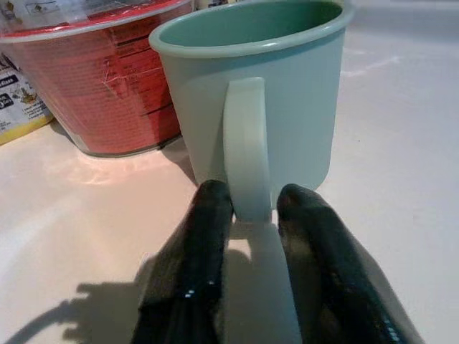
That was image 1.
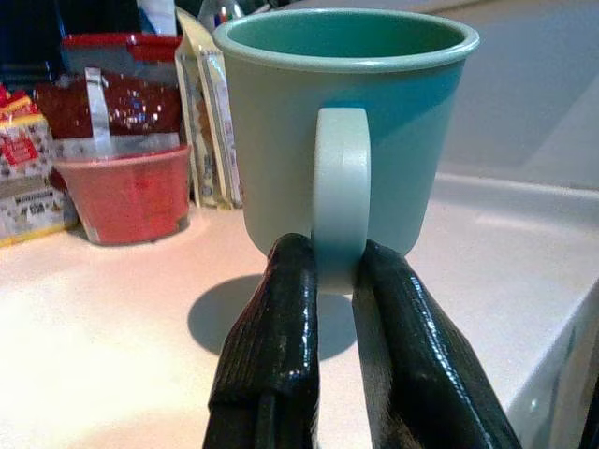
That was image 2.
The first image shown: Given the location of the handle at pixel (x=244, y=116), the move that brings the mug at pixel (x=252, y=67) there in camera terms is 0.003 m to the left, 0.019 m down and 0.009 m back.
